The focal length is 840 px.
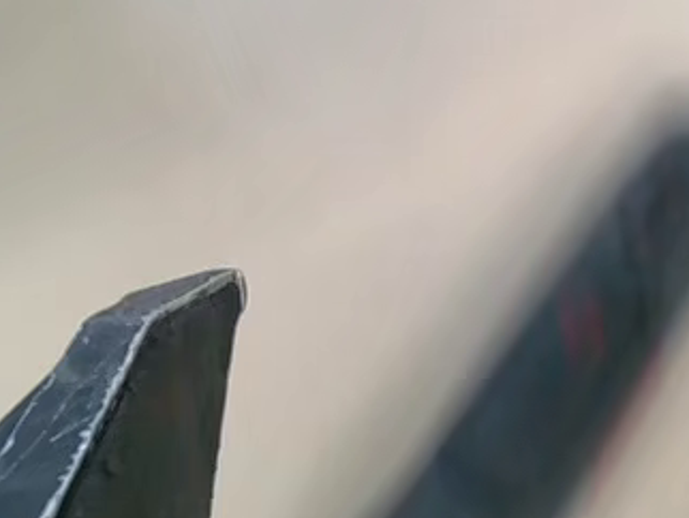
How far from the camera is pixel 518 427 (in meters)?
0.183

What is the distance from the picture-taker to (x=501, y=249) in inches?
7.78

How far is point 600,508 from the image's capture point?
0.175 metres

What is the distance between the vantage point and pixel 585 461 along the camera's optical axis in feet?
0.589

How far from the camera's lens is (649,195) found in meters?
0.201

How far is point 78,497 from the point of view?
0.065 m

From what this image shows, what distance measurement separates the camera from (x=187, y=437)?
0.282 feet

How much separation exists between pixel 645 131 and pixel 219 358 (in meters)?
0.148

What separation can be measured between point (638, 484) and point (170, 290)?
0.124m

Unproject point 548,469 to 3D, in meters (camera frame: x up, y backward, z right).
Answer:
(-0.045, -0.180, 0.044)

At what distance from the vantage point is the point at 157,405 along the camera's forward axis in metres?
0.079

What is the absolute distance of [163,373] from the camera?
8.1cm

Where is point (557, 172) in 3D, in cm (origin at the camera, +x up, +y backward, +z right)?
(2.1, -20.4, 5.3)

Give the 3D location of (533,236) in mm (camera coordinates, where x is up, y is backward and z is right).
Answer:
(5, -199, 45)
